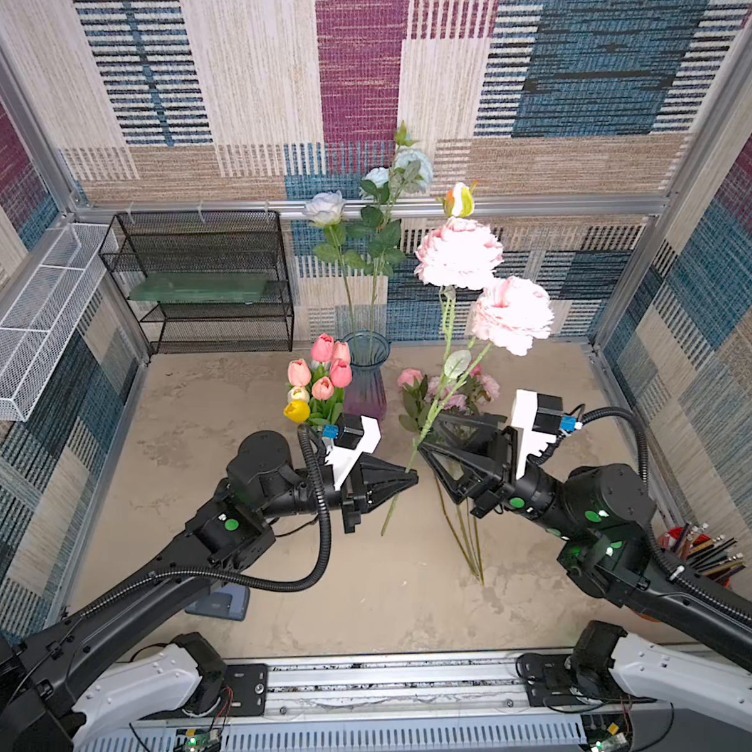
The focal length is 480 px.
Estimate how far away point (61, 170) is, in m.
0.89
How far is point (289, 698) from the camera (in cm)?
74.9
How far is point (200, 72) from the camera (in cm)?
77.7
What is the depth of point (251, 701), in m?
0.74
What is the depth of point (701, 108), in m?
0.84
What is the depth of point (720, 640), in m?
0.46
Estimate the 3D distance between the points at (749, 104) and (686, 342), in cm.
41.3
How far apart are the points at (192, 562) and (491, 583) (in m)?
0.57
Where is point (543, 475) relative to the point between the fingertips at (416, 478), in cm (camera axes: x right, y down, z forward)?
13.2, -1.8, -7.9
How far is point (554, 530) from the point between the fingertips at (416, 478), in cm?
17.1
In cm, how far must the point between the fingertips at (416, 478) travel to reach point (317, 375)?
24.9
